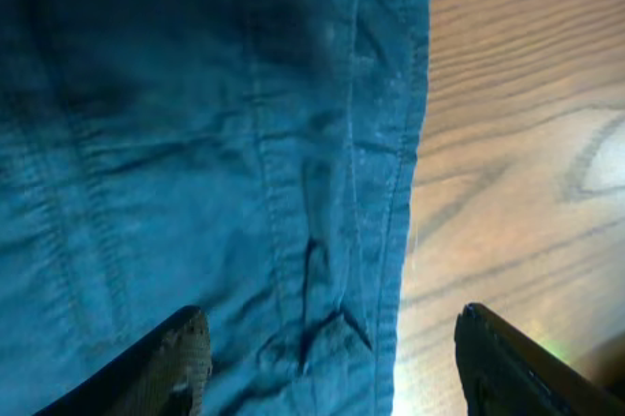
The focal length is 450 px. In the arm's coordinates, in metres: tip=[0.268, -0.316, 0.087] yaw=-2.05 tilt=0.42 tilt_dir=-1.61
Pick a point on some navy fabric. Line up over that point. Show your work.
Navy fabric: pixel (161, 74)
Going straight down, the gripper lands at: (242, 190)
Error right in the image ≈ -0.027 m
Error up in the image ≈ 0.048 m
Image right, in the arm's axes = (cos(yaw), sin(yaw)) = (cos(-2.05), sin(-2.05)) = (-0.461, -0.887)
Image up, in the arm's axes = (-sin(yaw), cos(yaw)) = (0.887, -0.461)
Move = error right * image right + error up * image up = -0.027 * (-0.461, -0.887) + 0.048 * (0.887, -0.461) = (0.055, 0.002) m
Goal = tip + move = (0.268, -0.316) + (0.055, 0.002) = (0.323, -0.314) m
Length of the move = sqrt(0.055^2 + 0.002^2) = 0.055 m
Lined up before the move (within 0.02 m)? 0.055 >= 0.02, so no
